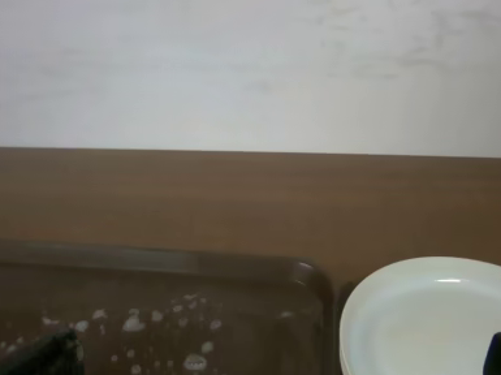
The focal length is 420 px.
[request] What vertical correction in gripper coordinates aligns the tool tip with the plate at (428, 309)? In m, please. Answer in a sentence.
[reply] The up/down offset of the plate at (428, 309) from the tool axis, in the gripper frame, is 0.145 metres down.
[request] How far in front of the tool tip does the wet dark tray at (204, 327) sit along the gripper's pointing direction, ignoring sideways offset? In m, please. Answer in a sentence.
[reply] Measured along the approach axis, the fingertips are short of the wet dark tray at (204, 327) by 0.184 metres.
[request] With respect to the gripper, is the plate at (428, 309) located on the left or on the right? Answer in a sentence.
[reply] Horizontally, the plate at (428, 309) is offset from the gripper to the right.
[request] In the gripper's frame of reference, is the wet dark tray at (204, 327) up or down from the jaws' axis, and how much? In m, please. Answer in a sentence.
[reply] For the arm to point straight at the wet dark tray at (204, 327), its up/down shift in the tool frame is 0.156 metres down.
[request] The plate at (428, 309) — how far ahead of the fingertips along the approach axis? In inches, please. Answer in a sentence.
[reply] Along the tool axis, the plate at (428, 309) sits beyond the tool tip by 7.6 inches.
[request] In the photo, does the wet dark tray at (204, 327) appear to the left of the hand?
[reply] Yes
